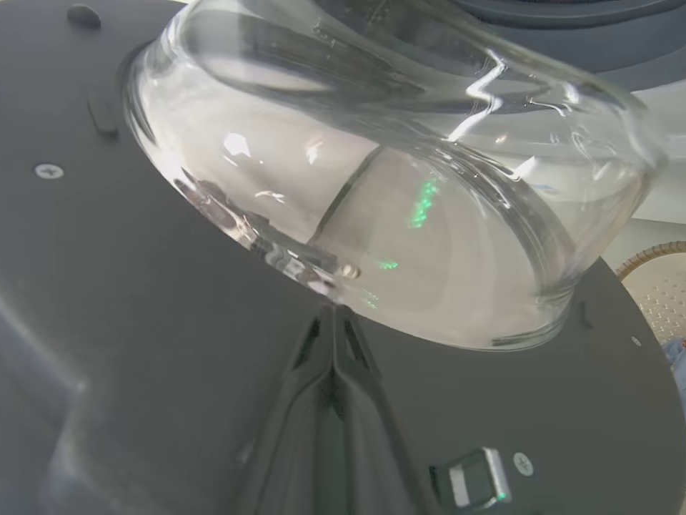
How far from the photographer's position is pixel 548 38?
0.297 metres

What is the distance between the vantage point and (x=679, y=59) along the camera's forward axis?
0.206 metres

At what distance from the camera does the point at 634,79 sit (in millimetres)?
236

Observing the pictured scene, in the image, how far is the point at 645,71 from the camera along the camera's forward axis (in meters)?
0.227

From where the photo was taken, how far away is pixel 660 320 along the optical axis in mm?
399

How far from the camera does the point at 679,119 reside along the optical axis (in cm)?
25.5

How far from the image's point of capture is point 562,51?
279mm
